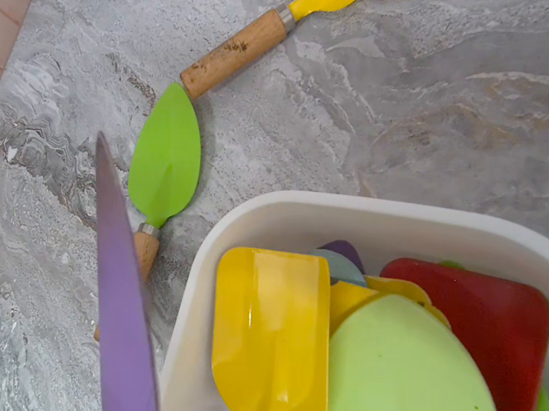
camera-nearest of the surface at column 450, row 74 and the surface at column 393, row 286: The surface at column 393, row 286.
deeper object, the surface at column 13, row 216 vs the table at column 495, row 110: The surface at column 13, row 216.
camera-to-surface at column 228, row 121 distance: 32 cm.
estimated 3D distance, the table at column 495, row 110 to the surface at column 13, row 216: 42 cm.
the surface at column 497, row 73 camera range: 26 cm.
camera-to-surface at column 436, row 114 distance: 27 cm.
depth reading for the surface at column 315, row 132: 29 cm.
